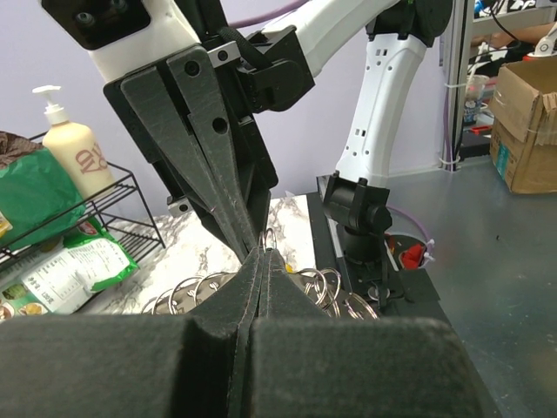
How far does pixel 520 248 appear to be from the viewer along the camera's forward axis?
522 millimetres

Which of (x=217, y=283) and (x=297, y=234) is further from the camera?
(x=297, y=234)

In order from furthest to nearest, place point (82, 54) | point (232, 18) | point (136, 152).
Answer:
point (136, 152) → point (82, 54) → point (232, 18)

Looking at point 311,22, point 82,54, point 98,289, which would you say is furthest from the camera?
point 82,54

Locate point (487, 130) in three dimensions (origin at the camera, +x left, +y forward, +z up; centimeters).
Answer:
(-52.4, 85.4, 21.0)

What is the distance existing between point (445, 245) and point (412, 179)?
229mm

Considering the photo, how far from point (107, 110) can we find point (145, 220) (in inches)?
10.28

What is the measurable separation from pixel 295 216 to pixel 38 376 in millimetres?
681

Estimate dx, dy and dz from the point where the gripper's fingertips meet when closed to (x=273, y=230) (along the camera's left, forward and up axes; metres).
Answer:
(0.008, 0.530, -0.015)

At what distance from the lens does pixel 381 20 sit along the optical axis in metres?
0.42

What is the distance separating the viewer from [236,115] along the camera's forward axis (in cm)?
22.2

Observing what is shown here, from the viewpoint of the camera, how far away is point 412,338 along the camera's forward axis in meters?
0.03

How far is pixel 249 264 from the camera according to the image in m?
0.12

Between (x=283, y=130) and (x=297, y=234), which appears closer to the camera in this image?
(x=297, y=234)

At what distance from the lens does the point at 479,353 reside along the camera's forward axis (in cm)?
39.2

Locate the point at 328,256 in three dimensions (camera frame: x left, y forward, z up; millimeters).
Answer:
(-82, 588, -74)

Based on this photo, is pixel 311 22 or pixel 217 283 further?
pixel 217 283

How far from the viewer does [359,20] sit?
35.9 cm

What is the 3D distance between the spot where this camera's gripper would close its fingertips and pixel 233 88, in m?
0.12

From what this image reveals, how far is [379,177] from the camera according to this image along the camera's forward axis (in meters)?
0.46

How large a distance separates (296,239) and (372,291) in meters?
0.19

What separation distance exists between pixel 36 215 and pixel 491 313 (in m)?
0.63

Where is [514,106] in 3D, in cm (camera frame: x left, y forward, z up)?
(-41.8, 60.2, 19.0)

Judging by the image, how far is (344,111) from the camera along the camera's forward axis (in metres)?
0.73

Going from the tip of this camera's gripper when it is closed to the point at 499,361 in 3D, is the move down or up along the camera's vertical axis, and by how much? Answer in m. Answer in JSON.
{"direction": "down", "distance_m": 0.148}

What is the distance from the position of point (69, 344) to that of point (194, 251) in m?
0.65

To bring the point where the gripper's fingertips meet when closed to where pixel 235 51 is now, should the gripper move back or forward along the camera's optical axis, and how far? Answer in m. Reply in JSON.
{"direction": "forward", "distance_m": 0.050}
